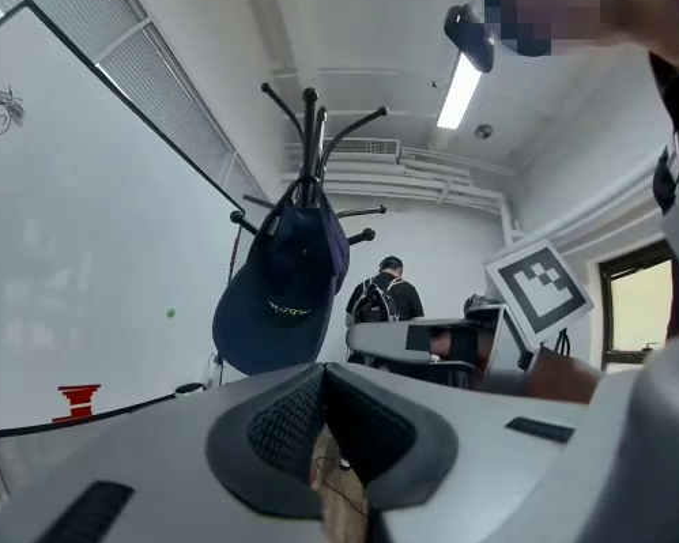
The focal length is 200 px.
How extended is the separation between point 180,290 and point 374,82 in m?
2.414

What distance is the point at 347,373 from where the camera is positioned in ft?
0.313

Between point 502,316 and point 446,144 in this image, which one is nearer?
point 502,316

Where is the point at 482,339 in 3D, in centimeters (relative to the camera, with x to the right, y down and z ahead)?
(10.0, 4.8, 12.6)

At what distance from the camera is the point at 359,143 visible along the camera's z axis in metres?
1.978

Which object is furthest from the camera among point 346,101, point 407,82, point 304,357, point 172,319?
point 346,101

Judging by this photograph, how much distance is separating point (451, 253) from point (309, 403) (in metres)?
2.629

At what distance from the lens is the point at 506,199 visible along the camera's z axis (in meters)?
2.210

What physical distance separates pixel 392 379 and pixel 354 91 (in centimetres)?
257.2

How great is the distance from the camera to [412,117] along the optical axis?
1.948 metres

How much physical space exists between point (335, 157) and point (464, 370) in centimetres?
242.5

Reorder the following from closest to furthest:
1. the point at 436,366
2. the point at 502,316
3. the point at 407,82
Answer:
the point at 502,316
the point at 436,366
the point at 407,82

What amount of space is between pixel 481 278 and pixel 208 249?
2689 millimetres

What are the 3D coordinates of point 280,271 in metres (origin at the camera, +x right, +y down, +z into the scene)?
(-0.083, 0.000, 0.283)

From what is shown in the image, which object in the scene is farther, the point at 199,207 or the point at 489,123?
the point at 489,123

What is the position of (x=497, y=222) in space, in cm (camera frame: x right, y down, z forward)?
(213.3, -63.4, 236.8)

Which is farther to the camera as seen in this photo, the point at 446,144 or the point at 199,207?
the point at 446,144

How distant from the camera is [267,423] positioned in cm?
6.2

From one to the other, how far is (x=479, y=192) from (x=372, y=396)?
9.281ft

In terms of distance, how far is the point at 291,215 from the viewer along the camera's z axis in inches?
11.39

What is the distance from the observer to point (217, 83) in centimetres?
97.1

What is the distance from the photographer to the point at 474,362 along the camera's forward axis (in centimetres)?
12.5

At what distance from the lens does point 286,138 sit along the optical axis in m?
2.298
